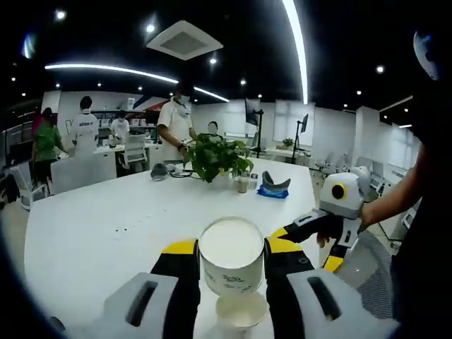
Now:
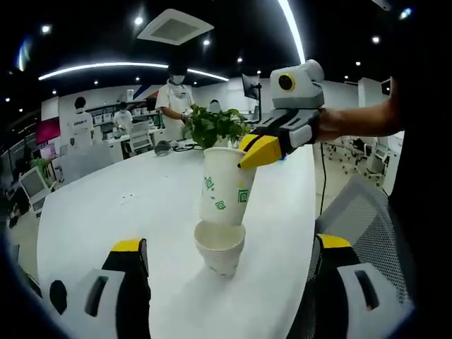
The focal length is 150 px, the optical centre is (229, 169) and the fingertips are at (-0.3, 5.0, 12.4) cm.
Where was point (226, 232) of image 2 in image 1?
[242, 300]
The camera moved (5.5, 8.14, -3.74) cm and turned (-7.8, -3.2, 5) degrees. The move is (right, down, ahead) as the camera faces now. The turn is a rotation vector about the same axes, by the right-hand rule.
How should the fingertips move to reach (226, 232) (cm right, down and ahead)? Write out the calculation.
In image 1: (242, 300)
Lens distortion: too large to triangulate
Depth by eye ≈ 20.8 cm
Right of the camera ≈ -0.5 cm
Down from the camera ≈ 9.3 cm
Offset = (right, down, depth) - fingertips = (-0.5, 9.3, 20.8) - (-0.3, 5.0, 12.4) = (-0.2, 4.3, 8.4) cm
Would closing now pinch that exact spot? no
